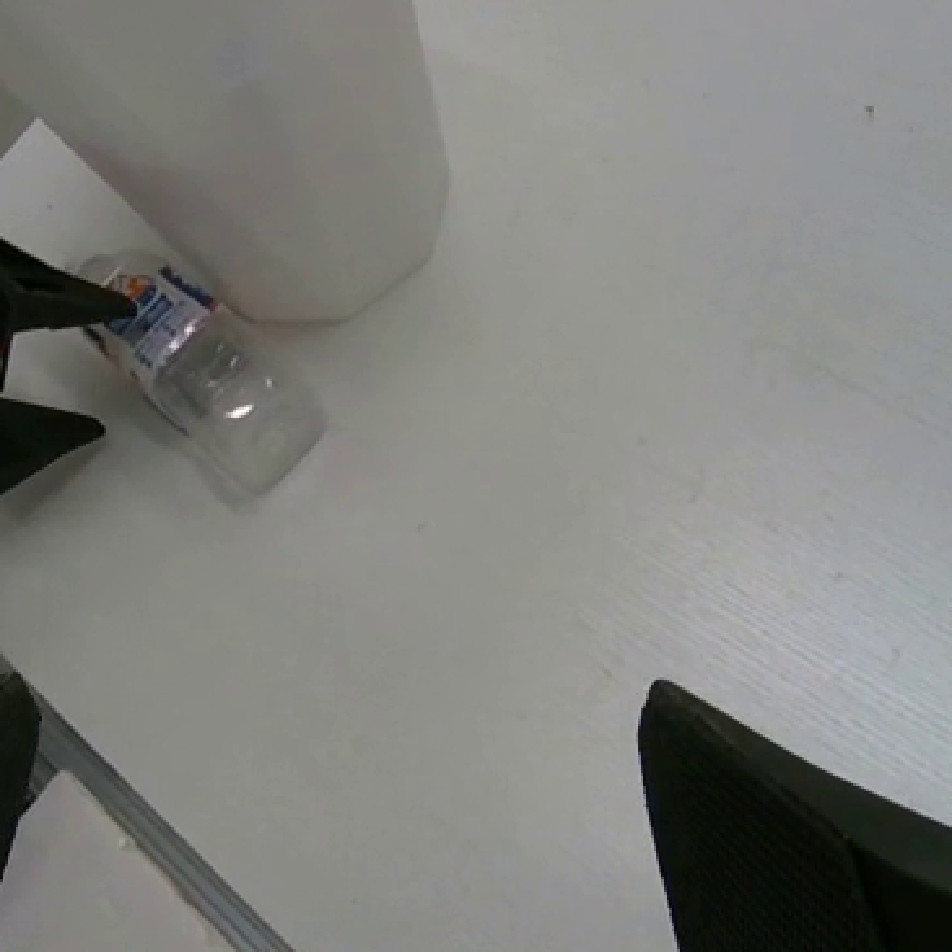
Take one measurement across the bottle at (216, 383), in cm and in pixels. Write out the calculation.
Actual size ~ 17.4 cm
Edges: (89, 261), (297, 461)
Size in the image = sqrt((297 - 89)**2 + (461 - 261)**2) = 289 px
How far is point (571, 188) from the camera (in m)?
0.579
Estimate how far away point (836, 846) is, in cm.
8.7
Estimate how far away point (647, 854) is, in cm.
45.0
